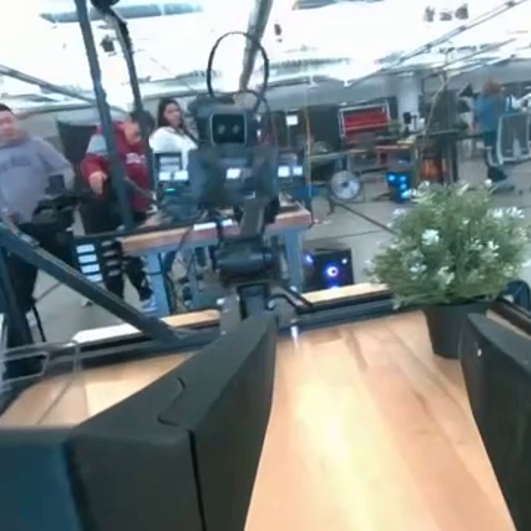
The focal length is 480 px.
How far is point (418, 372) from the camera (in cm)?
59.7
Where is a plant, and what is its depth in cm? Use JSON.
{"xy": [459, 252], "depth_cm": 54.1}
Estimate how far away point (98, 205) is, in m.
2.252
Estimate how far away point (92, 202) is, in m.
2.239
